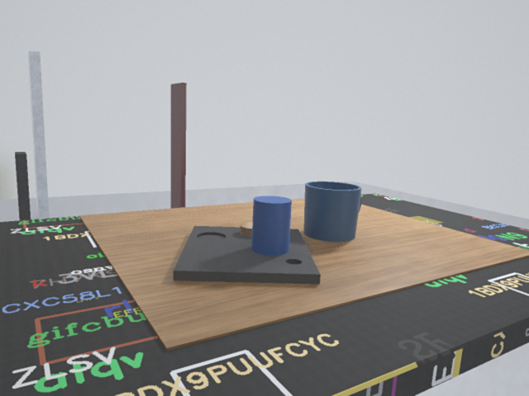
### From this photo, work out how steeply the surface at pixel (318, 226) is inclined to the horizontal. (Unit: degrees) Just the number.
88

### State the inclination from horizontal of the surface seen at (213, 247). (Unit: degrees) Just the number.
0

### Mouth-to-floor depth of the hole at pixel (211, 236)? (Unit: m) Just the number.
0.004

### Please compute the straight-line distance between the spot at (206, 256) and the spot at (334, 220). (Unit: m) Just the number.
0.197

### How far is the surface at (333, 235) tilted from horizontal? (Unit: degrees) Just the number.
88

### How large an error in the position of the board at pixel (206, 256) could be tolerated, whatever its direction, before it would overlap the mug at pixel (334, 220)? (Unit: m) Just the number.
0.012

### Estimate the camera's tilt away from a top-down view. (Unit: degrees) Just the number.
79

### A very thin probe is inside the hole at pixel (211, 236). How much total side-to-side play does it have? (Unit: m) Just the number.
0.038

